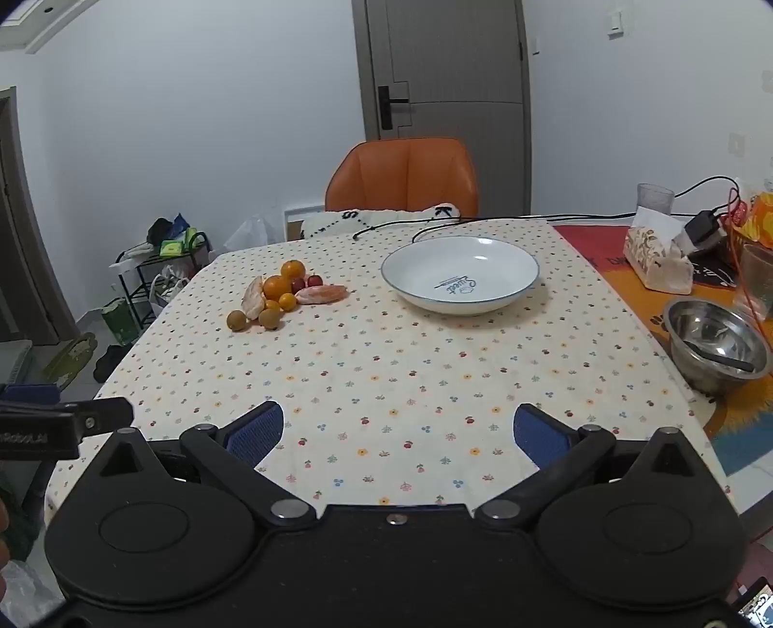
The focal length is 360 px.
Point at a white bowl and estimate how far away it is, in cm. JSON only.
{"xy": [463, 276], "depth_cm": 49.8}
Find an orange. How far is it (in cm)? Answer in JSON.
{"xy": [275, 286], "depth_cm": 47.2}
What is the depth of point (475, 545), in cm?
4.7
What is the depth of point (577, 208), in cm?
135.4
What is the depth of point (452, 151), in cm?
95.2
